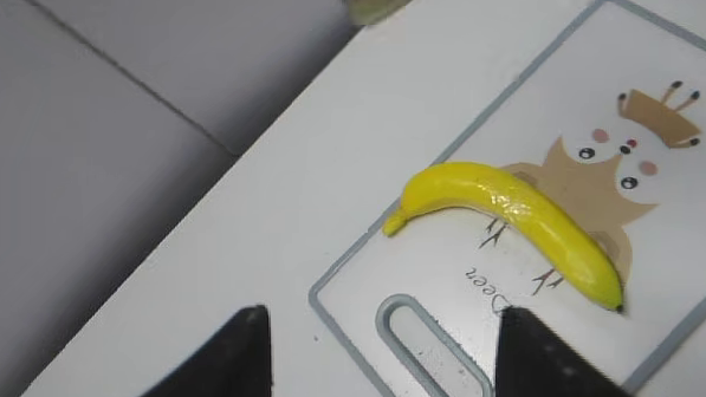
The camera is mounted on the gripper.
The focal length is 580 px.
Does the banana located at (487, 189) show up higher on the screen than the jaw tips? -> yes
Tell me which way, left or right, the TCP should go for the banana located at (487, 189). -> right
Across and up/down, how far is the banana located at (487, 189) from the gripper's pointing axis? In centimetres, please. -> 8.3 centimetres to the right and 7.4 centimetres down
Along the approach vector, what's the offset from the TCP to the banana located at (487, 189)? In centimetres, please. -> about 30.6 centimetres
